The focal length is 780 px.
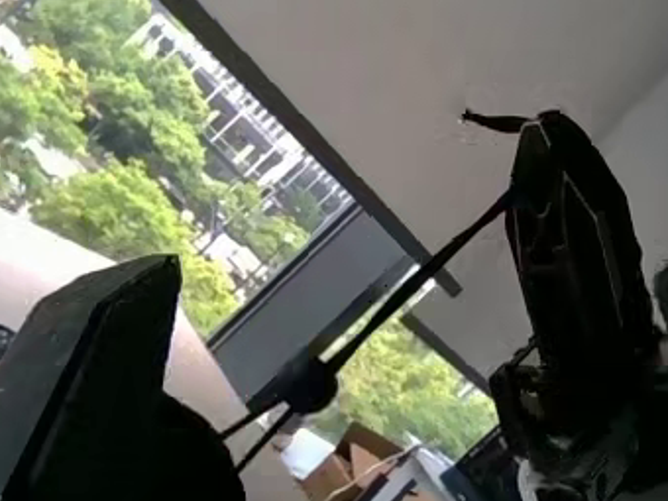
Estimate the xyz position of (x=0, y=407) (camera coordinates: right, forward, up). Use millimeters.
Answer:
(-29, 68, -14)

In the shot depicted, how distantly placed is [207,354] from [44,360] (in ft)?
2.60

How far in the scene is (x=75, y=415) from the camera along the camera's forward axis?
7.0 cm

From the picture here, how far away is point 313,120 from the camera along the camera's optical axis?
87.3cm

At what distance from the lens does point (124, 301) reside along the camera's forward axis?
84 mm

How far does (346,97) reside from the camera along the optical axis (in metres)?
0.87

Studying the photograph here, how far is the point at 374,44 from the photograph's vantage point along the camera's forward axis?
2.728ft

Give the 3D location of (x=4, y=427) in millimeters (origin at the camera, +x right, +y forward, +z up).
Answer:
(-27, 66, -15)

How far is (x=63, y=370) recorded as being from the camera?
0.233 feet

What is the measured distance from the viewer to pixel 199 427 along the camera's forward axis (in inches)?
5.38

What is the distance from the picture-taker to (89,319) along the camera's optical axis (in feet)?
0.26

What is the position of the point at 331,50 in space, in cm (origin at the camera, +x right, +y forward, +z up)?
(-0.3, 81.9, 21.2)

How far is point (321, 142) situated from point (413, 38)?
15.4cm

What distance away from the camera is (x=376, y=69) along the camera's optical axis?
0.86 meters
